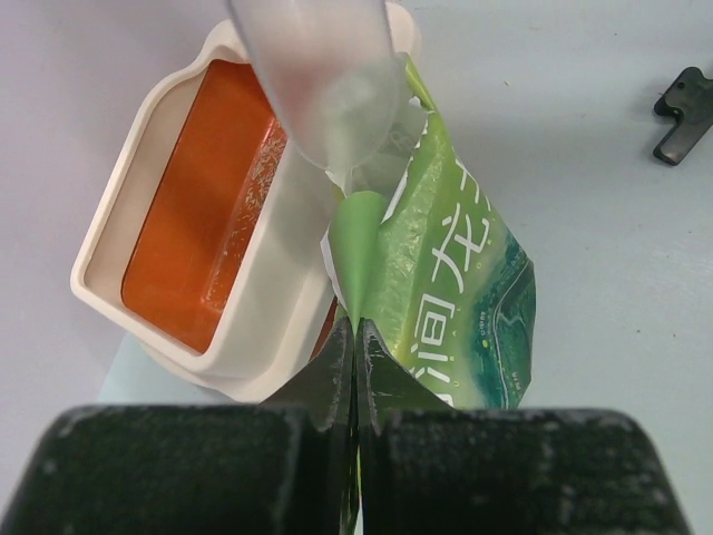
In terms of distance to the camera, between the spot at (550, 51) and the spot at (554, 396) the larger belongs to the spot at (550, 51).
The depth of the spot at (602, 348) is 34.7 cm.
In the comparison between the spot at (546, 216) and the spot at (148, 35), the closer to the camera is the spot at (546, 216).
